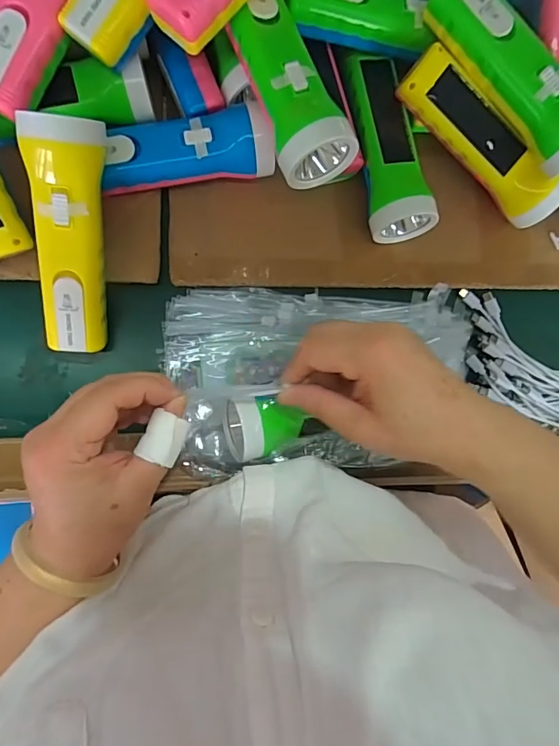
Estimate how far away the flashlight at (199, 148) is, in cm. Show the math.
Edges: (106, 156), (273, 138)
Real size ≈ 13.0 cm
Size in pixels = √((273 - 106)² + (156 - 138)²) = 168 px
Focal length ≈ 450 px
Depth = focal length · real size / size in pixels = 450 · 13.0 / 168 = 34.8 cm
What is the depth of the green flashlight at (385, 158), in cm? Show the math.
Edges: (371, 54), (406, 241)
Real size ≈ 15.6 cm
Size in pixels = √((406 - 371)² + (241 - 54)²) = 190 px
Depth = focal length · real size / size in pixels = 450 · 15.6 / 190 = 36.9 cm
